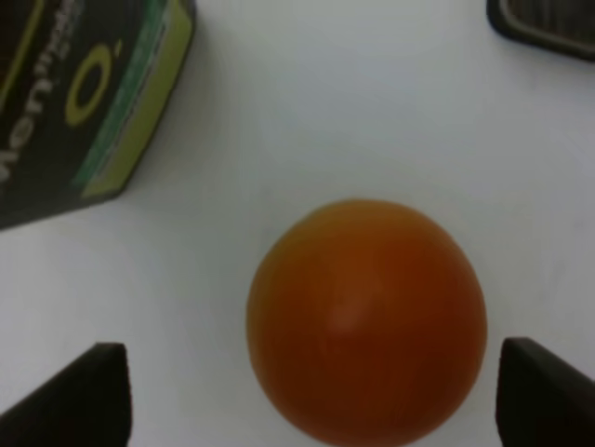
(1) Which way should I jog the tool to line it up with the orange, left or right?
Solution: Easy: right.
